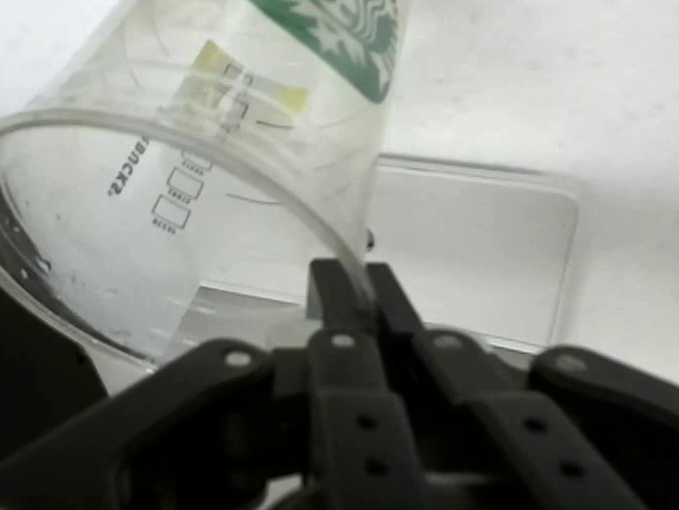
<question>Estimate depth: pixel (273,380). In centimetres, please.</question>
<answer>Looks like 12.3 cm.</answer>
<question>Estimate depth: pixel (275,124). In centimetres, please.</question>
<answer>Looks like 15.3 cm.</answer>
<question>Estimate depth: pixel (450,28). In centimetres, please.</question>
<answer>Looks like 27.7 cm.</answer>
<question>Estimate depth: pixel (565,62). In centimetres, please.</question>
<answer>Looks like 27.6 cm.</answer>
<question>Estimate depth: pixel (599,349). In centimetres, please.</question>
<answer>Looks like 37.5 cm.</answer>
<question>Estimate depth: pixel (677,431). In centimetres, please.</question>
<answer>Looks like 11.4 cm.</answer>
